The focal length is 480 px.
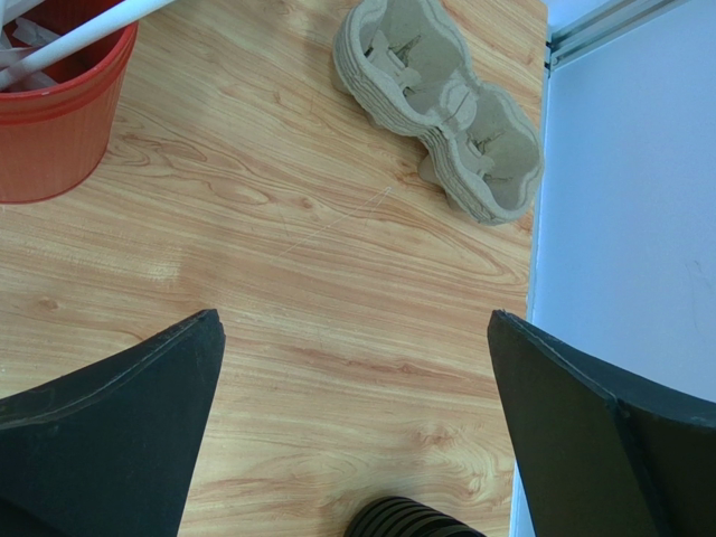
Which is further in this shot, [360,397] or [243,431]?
[360,397]

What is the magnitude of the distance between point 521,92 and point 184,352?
1.687 feet

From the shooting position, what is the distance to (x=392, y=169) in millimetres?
421

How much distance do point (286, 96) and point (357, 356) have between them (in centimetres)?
21.1

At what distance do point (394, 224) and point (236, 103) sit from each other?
0.16m

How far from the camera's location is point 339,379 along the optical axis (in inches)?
14.68

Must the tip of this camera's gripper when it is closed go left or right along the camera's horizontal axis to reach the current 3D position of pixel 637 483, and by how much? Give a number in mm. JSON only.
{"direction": "right", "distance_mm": 42}

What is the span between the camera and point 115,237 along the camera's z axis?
0.30 m

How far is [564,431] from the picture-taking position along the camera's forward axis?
9.6 cm

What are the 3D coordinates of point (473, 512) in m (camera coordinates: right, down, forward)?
(0.104, 0.219, 0.431)

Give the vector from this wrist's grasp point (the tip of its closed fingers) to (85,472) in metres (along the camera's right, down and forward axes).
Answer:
(-0.043, 0.016, -0.073)

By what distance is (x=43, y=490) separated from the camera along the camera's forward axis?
6.6 centimetres

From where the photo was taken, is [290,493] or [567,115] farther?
[567,115]

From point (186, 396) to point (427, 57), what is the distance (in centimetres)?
36.2

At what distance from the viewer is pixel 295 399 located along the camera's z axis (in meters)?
0.35

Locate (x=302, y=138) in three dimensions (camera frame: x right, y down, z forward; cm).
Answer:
(-4.3, -10.2, 37.6)

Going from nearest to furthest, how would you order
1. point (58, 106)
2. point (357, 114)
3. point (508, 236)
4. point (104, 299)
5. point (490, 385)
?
point (58, 106) → point (104, 299) → point (357, 114) → point (490, 385) → point (508, 236)

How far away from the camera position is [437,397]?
0.42 metres

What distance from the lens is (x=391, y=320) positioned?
404 millimetres

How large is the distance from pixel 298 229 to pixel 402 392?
160 millimetres

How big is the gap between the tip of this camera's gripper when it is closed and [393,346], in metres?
0.26

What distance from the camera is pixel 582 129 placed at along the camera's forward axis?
1.858 ft

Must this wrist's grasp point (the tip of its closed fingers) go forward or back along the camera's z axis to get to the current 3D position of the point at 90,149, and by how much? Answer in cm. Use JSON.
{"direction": "forward", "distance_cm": 9.7}

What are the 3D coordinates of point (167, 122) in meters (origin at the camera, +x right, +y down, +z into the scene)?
(-0.128, -0.098, 0.322)

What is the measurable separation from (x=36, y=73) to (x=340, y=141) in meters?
0.23

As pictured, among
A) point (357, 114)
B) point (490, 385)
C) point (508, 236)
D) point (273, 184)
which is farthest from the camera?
point (508, 236)

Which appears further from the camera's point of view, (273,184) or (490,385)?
(490,385)
